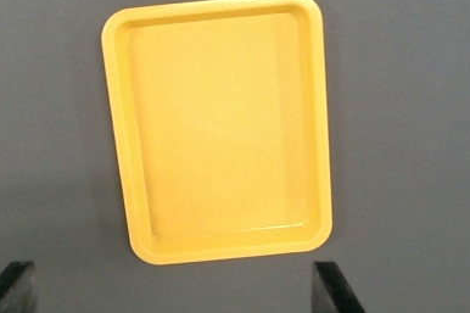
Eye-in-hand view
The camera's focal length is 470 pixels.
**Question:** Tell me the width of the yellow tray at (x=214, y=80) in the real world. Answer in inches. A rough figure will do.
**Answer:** 10 in.

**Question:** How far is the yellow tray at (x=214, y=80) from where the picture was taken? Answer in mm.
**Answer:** 603 mm.

